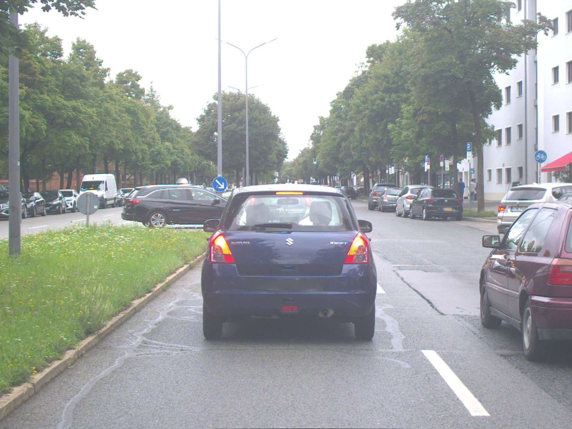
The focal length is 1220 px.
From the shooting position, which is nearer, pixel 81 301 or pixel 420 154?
pixel 81 301

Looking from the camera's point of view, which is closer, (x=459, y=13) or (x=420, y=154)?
(x=459, y=13)

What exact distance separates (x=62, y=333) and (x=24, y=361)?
4.30 feet

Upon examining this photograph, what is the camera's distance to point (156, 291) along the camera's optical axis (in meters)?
15.7

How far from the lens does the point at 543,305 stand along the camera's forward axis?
10.2 metres

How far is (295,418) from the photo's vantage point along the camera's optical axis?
7.99m

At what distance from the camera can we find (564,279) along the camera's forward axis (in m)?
9.63

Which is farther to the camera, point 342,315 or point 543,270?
point 342,315

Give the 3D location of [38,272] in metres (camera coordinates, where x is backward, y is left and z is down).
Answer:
(-17.41, 3.51, 0.82)

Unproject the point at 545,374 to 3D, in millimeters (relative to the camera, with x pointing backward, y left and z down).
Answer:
(-9964, -2116, 1298)

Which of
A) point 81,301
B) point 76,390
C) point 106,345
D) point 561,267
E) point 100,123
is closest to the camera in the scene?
point 76,390

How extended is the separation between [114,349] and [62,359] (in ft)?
4.97

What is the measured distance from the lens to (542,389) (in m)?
9.35

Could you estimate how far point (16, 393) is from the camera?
818cm

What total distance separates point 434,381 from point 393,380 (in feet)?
1.06

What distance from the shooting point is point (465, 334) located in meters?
12.5

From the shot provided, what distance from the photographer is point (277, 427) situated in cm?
776

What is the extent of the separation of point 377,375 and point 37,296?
5.25 m

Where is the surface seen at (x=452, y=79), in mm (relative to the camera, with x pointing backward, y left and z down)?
(-56018, -7622, -6153)

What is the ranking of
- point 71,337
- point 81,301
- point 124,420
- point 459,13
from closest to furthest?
point 124,420
point 71,337
point 81,301
point 459,13

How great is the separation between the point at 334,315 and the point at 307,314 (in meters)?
0.31

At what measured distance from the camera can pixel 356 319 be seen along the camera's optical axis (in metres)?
11.2

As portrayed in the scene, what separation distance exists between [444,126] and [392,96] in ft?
63.5
